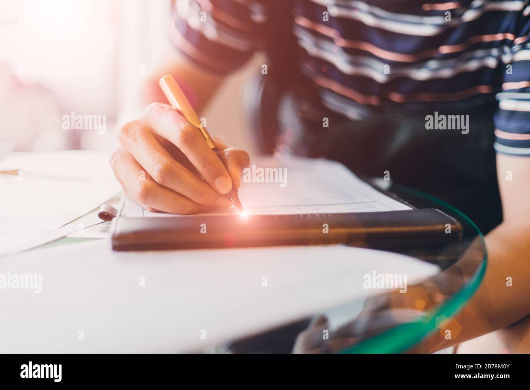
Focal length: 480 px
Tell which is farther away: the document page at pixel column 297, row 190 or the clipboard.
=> As for the document page at pixel column 297, row 190 and the clipboard, the farther away is the document page.
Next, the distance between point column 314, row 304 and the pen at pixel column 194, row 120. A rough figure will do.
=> The real-world distance between point column 314, row 304 and the pen at pixel column 194, row 120 is approximately 17 centimeters.
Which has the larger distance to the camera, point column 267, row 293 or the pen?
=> Checking point column 267, row 293 against the pen, the farther from the camera turns out to be the pen.
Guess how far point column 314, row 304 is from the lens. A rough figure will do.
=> The camera depth at point column 314, row 304 is 26 centimeters.
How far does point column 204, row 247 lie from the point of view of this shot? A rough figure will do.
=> As far as I can tell, point column 204, row 247 is 30 centimeters from the camera.
